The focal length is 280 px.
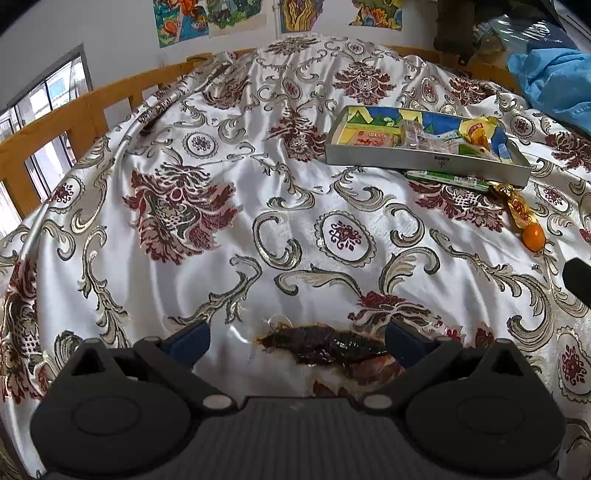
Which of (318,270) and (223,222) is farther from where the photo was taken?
(223,222)

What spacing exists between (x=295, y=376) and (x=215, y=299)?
8.6 cm

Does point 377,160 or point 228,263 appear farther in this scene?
point 377,160

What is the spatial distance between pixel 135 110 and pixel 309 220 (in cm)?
52.8

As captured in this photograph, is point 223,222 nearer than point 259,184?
Yes

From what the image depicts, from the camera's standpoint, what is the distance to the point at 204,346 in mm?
122

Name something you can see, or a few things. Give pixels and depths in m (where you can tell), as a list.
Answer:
- grey tin tray (425, 159): 0.367 m
- green packet (447, 179): 0.362 m
- wooden rail (74, 118)
- patterned cloth (207, 259): 0.249 m
- gold wrapper (517, 209): 0.286 m
- small orange ball (534, 236)

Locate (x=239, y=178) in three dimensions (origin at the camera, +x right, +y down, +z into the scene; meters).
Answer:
(-0.075, -0.100, 0.335)

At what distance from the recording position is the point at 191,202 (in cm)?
30.7

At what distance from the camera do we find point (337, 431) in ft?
0.163

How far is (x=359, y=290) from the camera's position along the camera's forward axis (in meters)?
0.228

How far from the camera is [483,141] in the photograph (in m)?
0.358

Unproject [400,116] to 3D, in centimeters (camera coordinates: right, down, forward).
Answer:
(23.6, -32.2, 53.8)

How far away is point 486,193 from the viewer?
32.3 centimetres

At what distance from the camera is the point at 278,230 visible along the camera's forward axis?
0.275 metres

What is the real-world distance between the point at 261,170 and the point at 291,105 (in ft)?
0.933

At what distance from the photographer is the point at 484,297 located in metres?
0.204

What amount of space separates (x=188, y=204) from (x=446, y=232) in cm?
30.6
